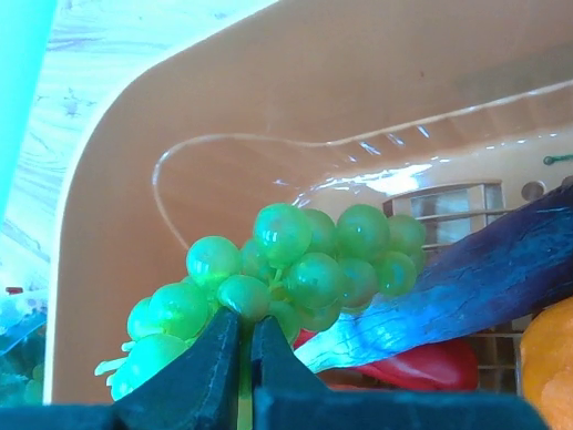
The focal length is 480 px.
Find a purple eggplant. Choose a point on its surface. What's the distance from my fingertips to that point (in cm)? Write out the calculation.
Where the fingertips would meet: at (248, 321), depth ~ 14.9 cm
Purple eggplant: at (513, 266), depth ~ 19.6 cm
Forward = object depth - fingertip depth = 19.6 - 14.9 = 4.7 cm
Right of the fingertips ~ 10.8 cm
Down from the fingertips ~ -1.7 cm
Straight-line distance = sqrt(forward**2 + right**2 + down**2) = sqrt(4.7**2 + 10.8**2 + (-1.7)**2) = 11.9 cm
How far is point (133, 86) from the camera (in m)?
0.205
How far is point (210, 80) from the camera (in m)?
0.204
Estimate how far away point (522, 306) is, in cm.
19.9
